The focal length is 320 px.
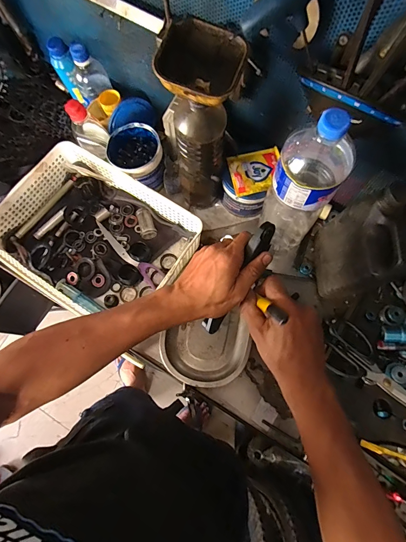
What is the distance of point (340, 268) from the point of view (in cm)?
50.7

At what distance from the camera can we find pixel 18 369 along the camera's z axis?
331 mm

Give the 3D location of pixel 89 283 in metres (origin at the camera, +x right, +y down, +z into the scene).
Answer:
(-0.211, 0.023, 0.587)

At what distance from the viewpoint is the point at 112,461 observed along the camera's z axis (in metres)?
0.367

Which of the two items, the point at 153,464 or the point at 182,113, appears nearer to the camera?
the point at 153,464

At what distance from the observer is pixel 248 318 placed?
38.7 centimetres

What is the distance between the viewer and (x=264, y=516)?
2.732 feet

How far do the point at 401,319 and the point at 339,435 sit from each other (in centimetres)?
26.9

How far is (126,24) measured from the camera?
493mm

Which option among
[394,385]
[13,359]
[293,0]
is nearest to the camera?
[293,0]

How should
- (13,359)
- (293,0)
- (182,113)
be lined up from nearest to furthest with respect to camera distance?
(293,0), (13,359), (182,113)

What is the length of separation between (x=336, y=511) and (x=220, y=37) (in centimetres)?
51.7

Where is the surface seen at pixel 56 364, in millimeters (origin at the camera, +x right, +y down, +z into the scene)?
(-162, 103, 349)

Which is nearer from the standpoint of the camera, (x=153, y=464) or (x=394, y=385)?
(x=153, y=464)

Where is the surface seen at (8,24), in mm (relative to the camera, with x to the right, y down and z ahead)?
(-389, -492, 631)

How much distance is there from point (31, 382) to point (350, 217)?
1.595ft

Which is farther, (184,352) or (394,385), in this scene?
(184,352)

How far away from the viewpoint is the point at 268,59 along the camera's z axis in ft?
1.449

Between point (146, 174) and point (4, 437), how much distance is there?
1258mm

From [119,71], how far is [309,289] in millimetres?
542

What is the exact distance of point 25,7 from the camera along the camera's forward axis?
581 millimetres

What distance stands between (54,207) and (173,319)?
404 millimetres

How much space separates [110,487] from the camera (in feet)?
1.087
